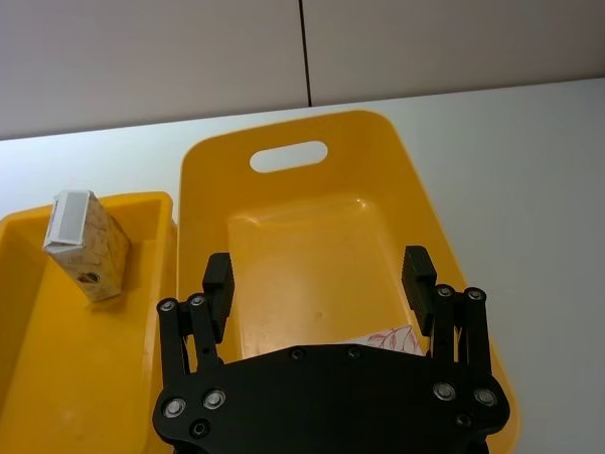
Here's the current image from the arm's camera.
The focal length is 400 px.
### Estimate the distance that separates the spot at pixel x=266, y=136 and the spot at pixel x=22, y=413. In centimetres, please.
~34.4 cm

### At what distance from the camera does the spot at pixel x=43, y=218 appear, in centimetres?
~40.5 cm

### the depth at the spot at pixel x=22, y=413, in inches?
~14.2 in

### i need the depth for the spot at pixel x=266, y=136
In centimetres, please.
~39.7 cm

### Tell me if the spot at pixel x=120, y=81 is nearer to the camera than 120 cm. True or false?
true

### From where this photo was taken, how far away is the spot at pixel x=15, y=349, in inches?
~15.3 in

